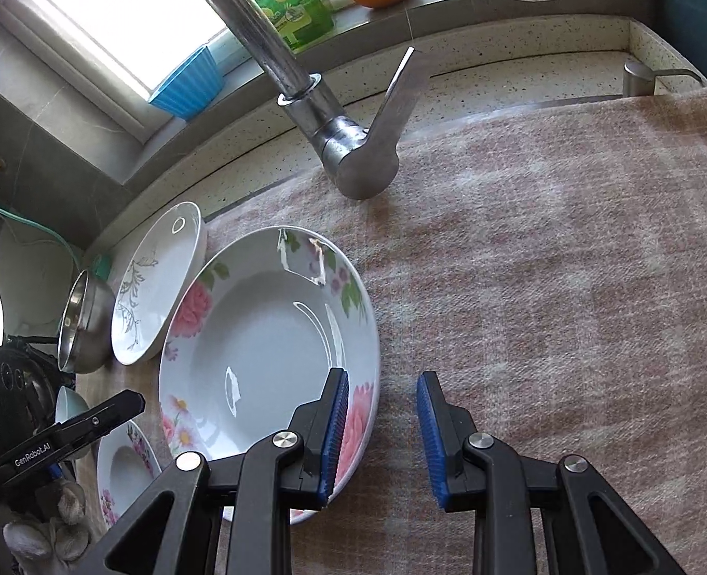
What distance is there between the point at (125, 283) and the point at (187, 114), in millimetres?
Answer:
240 millimetres
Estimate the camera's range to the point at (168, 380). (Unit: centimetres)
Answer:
20.3 centimetres
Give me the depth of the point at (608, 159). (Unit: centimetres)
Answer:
14.2 centimetres
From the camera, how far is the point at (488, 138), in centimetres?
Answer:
18.9 centimetres
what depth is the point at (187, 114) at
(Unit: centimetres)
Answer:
35.5 centimetres
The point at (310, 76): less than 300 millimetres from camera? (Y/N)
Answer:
Y
